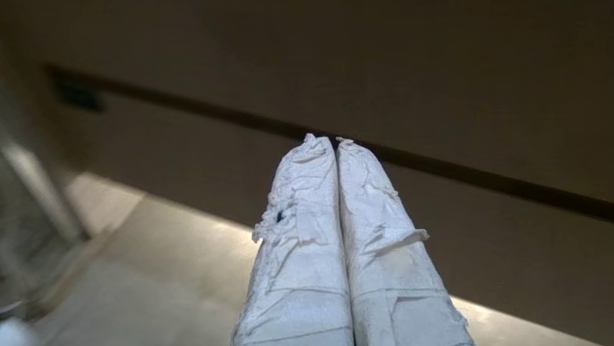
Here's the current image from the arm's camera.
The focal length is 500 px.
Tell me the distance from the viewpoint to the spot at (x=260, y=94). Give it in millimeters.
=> 620 millimeters.
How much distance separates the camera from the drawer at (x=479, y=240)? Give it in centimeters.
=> 65.5 centimeters.
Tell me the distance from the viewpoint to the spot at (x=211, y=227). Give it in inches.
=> 43.4 inches.
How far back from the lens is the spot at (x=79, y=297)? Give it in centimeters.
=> 100.0 centimeters.
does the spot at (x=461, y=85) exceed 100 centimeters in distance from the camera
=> No.
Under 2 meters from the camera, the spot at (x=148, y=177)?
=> Yes.
